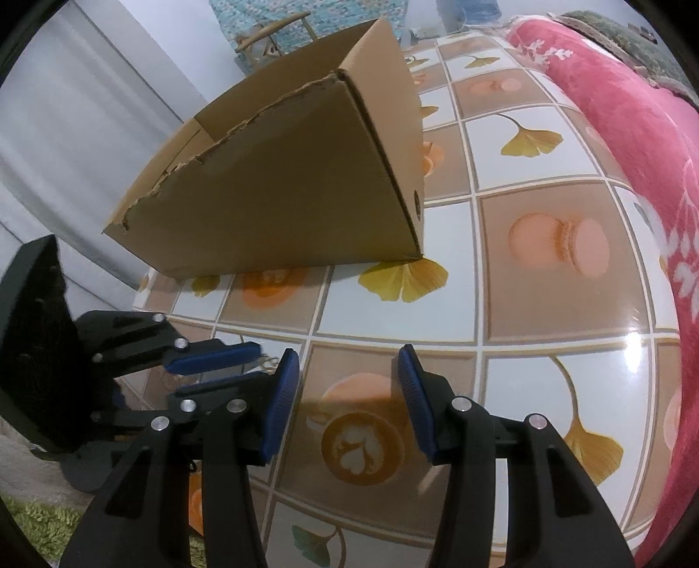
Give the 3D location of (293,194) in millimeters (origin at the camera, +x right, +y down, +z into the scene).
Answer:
(-25, -45, 120)

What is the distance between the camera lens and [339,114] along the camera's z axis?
0.255 ft

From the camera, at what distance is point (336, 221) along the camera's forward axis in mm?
135

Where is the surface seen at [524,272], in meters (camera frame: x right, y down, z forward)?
(0.091, -0.009, 0.116)

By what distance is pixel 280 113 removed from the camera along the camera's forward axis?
7.9cm

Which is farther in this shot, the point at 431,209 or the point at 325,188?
the point at 431,209

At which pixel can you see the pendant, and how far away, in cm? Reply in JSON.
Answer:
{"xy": [268, 361], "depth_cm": 16.6}

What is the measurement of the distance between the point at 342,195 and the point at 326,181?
0.40 inches

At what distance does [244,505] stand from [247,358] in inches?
4.50

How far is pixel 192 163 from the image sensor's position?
0.338ft

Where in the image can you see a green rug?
[27, 524]

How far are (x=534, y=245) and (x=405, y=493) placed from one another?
0.141 metres

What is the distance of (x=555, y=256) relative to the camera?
107 millimetres

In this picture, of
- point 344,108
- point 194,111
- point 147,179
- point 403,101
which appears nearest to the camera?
point 344,108

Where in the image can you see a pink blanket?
(633, 109)

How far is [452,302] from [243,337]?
0.473 feet

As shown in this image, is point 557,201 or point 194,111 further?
point 194,111

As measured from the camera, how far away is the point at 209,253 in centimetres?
19.4

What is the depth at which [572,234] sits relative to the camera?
4.10 inches

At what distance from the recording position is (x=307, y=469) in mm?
121

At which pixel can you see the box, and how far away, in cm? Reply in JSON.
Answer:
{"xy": [285, 195], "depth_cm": 12.1}
